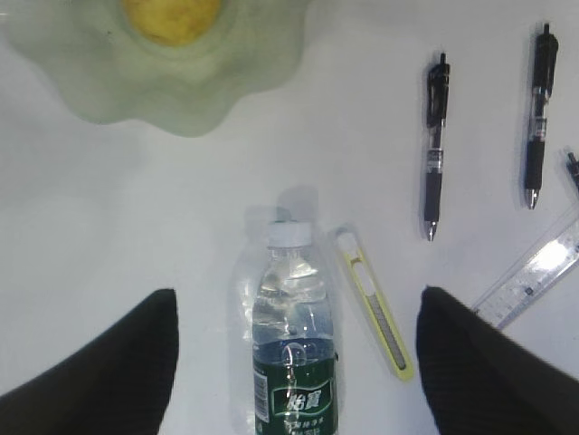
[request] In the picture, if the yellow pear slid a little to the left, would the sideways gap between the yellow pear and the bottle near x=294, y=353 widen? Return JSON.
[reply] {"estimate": "yes"}
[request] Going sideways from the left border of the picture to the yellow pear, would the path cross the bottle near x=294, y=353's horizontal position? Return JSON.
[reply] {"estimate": "no"}
